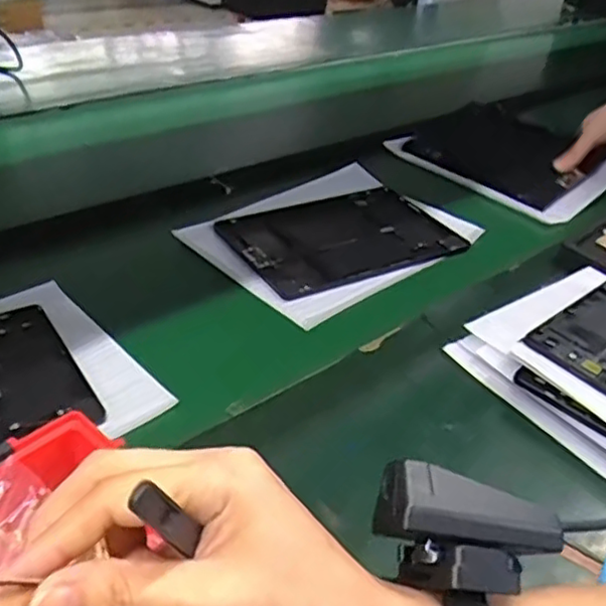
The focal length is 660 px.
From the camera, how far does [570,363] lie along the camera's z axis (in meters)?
0.513

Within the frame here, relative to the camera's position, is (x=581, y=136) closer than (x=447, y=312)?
No

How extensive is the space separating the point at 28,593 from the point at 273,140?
4.293ft

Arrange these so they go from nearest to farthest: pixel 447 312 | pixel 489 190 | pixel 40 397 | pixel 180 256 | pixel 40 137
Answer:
pixel 40 397
pixel 447 312
pixel 180 256
pixel 489 190
pixel 40 137

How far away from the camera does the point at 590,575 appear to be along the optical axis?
404 millimetres

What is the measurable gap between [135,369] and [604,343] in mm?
380

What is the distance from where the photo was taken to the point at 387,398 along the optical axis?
1.678 ft

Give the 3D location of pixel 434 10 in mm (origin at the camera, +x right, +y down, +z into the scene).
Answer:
(410, -912, 2077)

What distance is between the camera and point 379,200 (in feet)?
2.568

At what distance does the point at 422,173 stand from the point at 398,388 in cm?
45.6

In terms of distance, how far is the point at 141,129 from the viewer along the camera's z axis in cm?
103.9

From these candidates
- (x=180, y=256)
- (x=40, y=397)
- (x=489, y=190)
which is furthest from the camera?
(x=489, y=190)

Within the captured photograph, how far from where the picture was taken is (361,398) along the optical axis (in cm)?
51.3

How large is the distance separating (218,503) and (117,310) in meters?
0.453

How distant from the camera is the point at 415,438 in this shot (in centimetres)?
49.2

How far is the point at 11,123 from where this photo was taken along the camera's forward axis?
36.96 inches

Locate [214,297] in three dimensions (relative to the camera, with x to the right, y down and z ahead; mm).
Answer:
(-84, -5, 633)

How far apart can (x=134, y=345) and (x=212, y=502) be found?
0.426 meters

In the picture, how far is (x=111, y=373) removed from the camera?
19.87 inches

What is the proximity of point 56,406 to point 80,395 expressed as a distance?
0.058ft

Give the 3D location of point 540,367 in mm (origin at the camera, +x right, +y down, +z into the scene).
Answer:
(184, 50, 511)

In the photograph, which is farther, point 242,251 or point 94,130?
point 94,130

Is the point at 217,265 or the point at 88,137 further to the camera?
the point at 88,137
